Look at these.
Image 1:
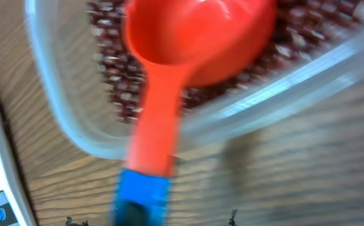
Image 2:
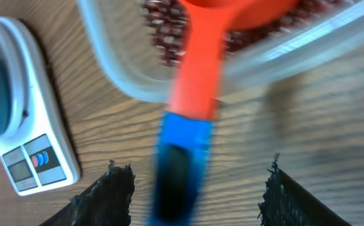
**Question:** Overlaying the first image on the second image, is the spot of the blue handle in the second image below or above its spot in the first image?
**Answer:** above

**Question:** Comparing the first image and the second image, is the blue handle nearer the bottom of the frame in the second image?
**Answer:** no

